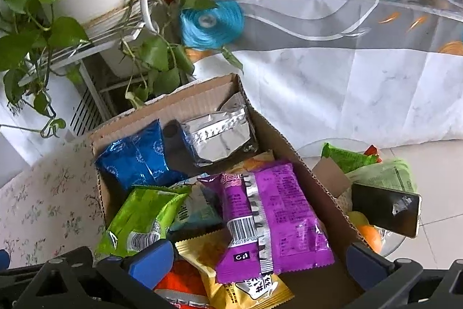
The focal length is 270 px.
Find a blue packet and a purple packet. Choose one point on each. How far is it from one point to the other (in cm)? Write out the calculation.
Blue packet: pixel (135, 158), depth ≈ 25.9 cm
Purple packet: pixel (270, 219), depth ≈ 19.9 cm
Offset in the image plane ≈ 14.6 cm
Depth offset = 25.9 − 19.9 = 6.0 cm
Distance = √(offset in the image plane² + depth offset²) = √(14.6² + 6.0²) = 15.8 cm
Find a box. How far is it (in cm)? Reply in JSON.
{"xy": [321, 290], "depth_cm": 23.6}
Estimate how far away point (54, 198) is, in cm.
33.5
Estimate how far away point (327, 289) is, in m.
0.24
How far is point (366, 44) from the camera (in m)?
0.43
